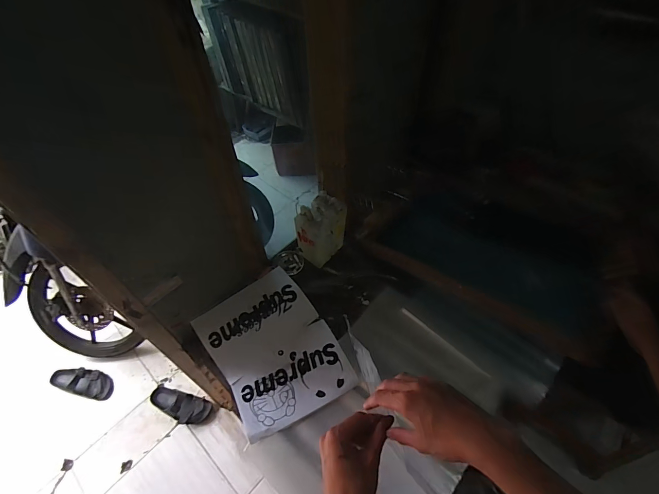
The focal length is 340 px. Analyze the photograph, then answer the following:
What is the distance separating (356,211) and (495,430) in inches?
36.14

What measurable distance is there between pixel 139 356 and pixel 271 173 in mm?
1342

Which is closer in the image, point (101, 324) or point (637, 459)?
point (637, 459)

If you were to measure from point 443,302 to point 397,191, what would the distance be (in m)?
0.458

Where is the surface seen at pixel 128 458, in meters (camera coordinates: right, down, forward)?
(-0.820, 0.863, 1.398)

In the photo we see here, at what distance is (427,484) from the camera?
73.5 cm

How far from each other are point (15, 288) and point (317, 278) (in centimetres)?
135.9

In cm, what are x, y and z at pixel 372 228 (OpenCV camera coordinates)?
(15.6, -6.8, 123.4)

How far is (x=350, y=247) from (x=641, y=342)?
76.3 cm

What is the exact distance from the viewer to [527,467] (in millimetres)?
356

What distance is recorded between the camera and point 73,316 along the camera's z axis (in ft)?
4.890

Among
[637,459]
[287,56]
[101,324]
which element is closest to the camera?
[637,459]

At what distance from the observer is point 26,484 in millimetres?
1346

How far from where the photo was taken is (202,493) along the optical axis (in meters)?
1.318

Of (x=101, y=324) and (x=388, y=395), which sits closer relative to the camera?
(x=388, y=395)

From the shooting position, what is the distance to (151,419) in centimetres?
147.0

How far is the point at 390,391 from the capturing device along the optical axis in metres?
0.453

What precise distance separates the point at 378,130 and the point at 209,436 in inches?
55.25

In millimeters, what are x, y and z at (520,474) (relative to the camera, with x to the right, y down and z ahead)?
(199, 236, 356)

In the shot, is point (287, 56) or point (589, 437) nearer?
point (589, 437)

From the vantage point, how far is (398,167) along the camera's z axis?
4.192 feet

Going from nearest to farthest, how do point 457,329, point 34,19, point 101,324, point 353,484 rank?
point 353,484 < point 34,19 < point 457,329 < point 101,324

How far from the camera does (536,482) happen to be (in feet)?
1.143
